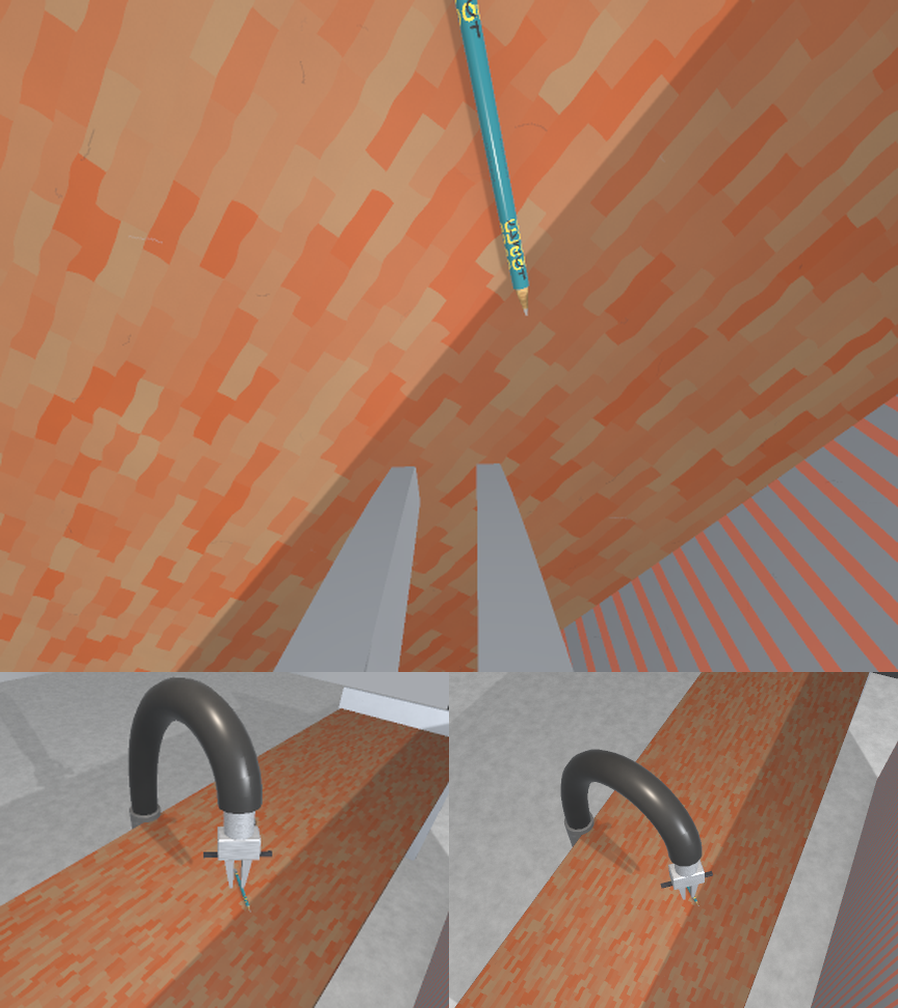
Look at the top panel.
Estimate the straight-line distance from the gripper tips to the pen. (in mm)
126

